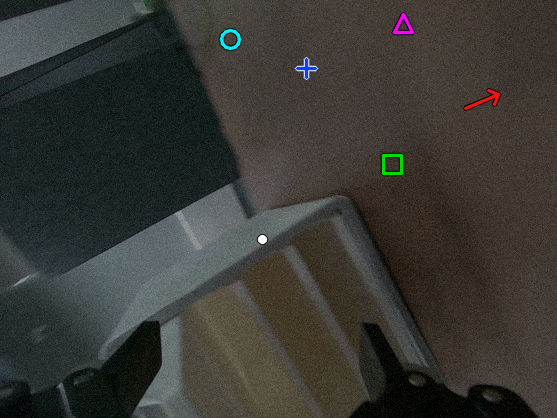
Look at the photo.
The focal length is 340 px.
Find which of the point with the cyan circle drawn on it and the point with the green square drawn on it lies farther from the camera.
the point with the cyan circle drawn on it
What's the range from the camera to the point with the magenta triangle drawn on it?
21.0 cm
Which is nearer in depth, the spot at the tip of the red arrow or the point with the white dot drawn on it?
the spot at the tip of the red arrow
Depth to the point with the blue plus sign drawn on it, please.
33.0 cm
